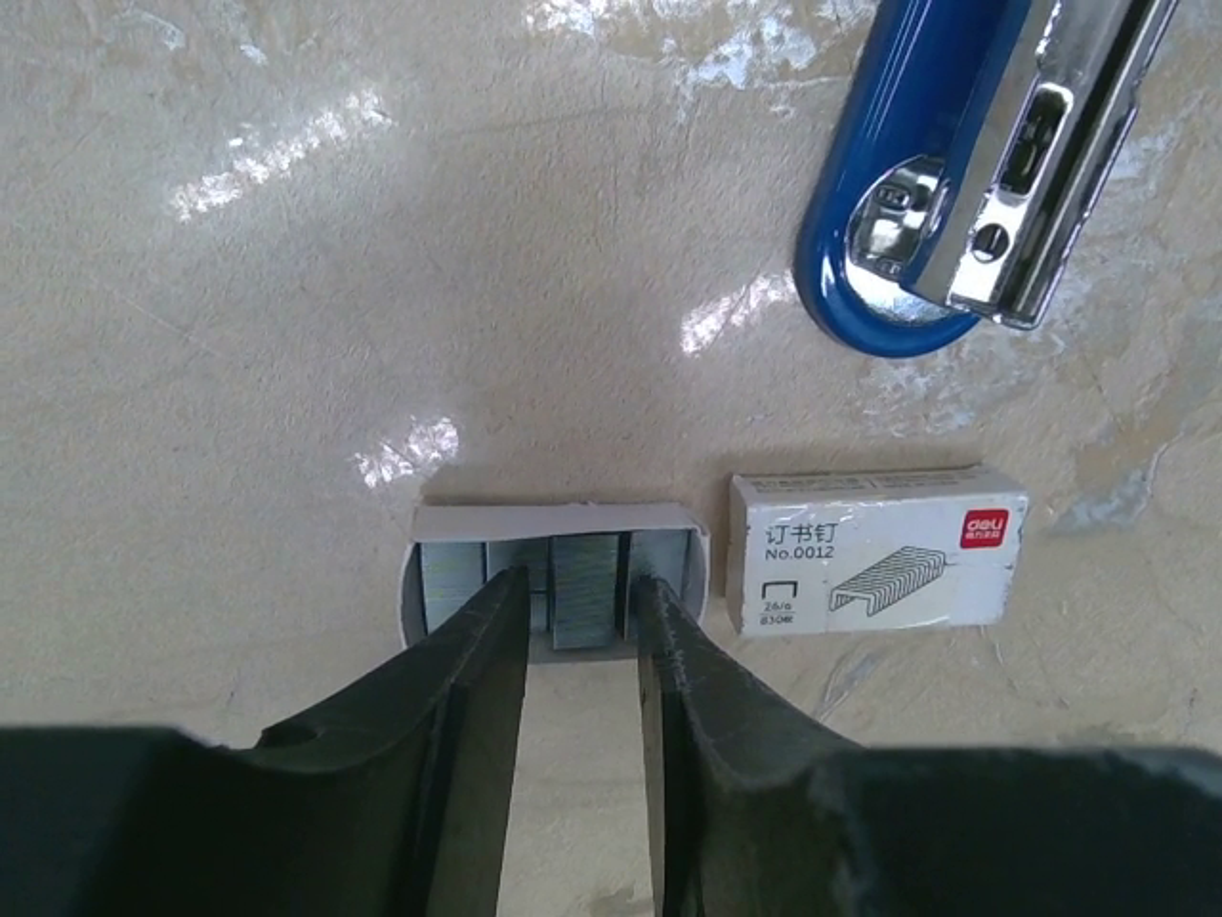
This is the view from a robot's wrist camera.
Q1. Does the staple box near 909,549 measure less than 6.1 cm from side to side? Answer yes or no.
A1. Yes

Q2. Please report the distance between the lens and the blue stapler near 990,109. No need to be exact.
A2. About 10 cm

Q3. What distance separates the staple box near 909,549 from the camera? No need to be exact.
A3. About 14 cm

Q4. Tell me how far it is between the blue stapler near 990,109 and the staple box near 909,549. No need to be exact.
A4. About 8 cm

